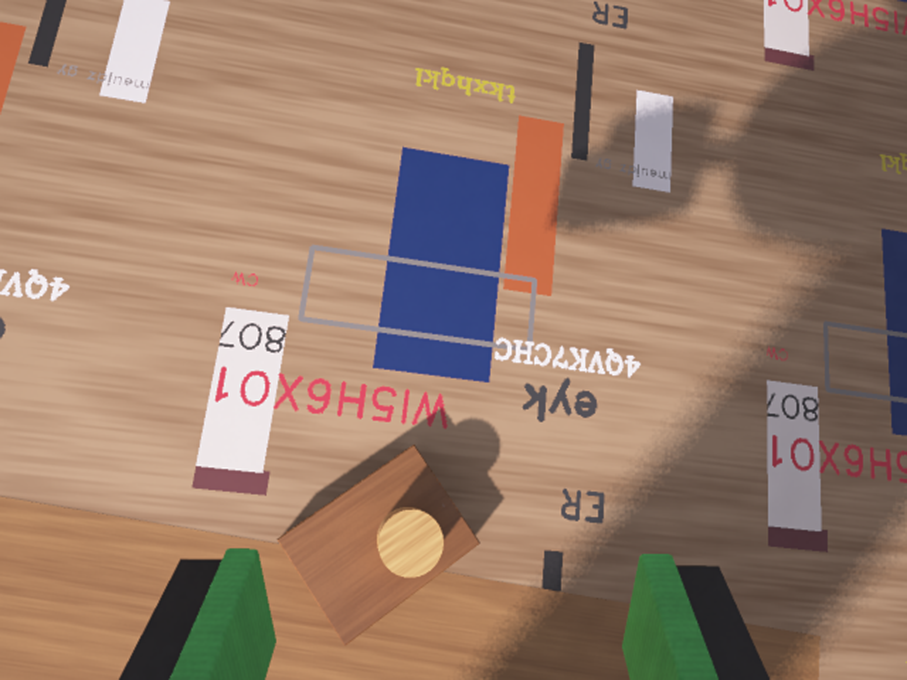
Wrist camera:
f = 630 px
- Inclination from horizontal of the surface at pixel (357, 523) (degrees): 0
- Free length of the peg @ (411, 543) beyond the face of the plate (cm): 1.9
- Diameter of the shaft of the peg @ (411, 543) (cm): 2.3
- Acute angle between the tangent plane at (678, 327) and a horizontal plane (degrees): 0
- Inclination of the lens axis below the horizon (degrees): 75
